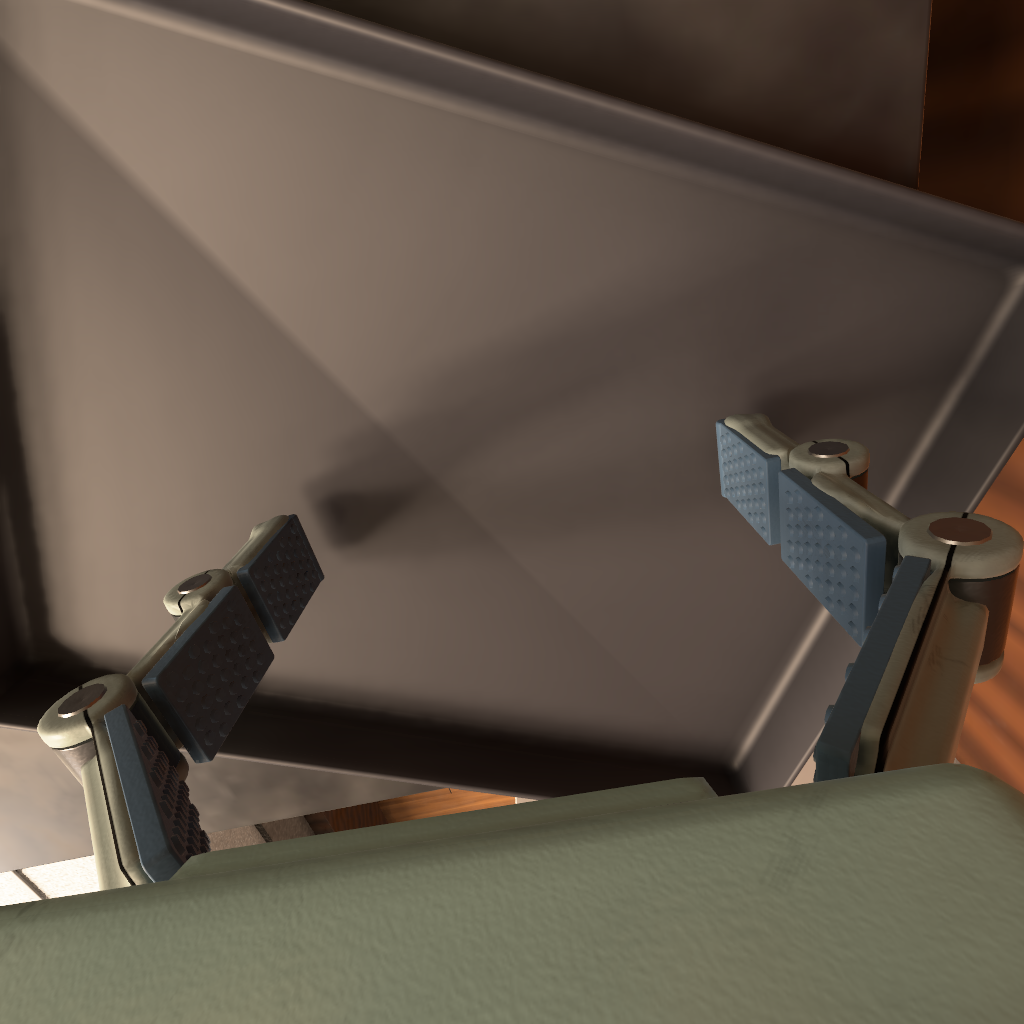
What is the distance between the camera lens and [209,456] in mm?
180

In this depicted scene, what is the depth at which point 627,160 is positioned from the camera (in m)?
0.15

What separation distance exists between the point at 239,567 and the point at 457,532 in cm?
7.1

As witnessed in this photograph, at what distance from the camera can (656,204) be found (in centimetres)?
15.2

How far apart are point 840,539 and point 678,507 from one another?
0.09 meters

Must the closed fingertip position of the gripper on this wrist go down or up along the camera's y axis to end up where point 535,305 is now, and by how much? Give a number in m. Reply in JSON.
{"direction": "up", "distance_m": 0.059}

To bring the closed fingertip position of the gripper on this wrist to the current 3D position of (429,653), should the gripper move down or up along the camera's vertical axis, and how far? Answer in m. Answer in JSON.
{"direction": "down", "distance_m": 0.056}

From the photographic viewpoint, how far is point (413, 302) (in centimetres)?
16.1

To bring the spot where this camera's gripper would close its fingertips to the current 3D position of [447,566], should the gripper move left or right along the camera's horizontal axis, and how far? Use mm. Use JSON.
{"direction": "left", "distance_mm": 21}

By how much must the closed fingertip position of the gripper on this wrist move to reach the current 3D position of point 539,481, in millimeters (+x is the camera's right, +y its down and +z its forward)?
(11, -9, 17)

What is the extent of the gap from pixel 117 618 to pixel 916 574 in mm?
241

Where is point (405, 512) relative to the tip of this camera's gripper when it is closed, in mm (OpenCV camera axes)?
(-35, 1, 20)

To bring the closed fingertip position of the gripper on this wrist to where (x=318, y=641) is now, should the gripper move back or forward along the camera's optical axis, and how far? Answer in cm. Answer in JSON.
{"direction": "forward", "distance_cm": 4.3}

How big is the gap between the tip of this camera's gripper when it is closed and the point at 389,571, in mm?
57

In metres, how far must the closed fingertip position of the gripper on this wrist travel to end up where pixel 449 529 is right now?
0.03

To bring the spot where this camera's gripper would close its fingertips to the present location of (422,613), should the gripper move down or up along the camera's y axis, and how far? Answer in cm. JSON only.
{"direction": "down", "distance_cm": 3.9}

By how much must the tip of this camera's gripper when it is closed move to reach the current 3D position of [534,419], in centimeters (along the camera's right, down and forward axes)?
(0.9, -2.9, 0.7)

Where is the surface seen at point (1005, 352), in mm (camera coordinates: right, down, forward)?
(144, -47, 164)

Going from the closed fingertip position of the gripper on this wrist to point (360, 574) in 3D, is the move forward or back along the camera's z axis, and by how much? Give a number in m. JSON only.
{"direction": "forward", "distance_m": 0.031}

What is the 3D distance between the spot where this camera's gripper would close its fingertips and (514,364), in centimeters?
4.4
